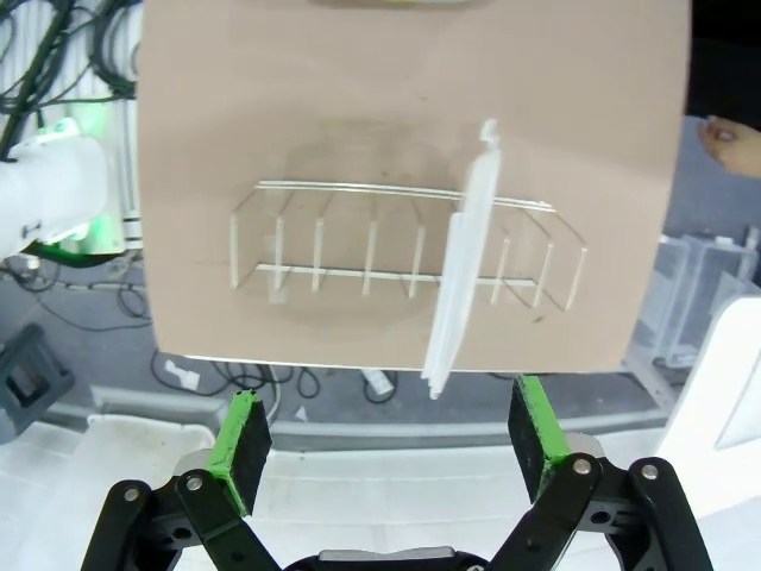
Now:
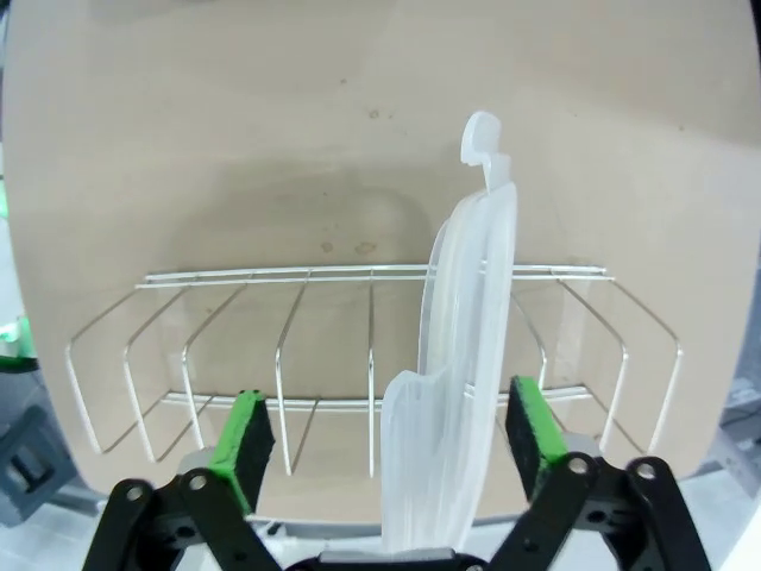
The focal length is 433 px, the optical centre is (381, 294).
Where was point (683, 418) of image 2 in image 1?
[604, 318]
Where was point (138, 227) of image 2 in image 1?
[258, 149]
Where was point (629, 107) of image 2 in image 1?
[577, 110]
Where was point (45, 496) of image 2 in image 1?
[38, 413]
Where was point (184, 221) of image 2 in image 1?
[294, 148]
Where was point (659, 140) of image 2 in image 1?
[594, 132]
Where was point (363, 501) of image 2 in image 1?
[383, 349]
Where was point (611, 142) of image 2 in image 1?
[562, 130]
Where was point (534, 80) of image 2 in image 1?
[519, 89]
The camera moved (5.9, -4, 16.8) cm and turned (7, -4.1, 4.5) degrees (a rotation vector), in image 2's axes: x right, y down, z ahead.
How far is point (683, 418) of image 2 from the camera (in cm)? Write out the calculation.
Same point in image 1: (604, 318)
Lens distortion: too large to triangulate
Estimated depth ≈ 29.3 cm
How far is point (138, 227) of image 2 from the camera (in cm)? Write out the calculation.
Same point in image 1: (258, 149)
Lens distortion: too large to triangulate
Estimated depth ≈ 24.9 cm
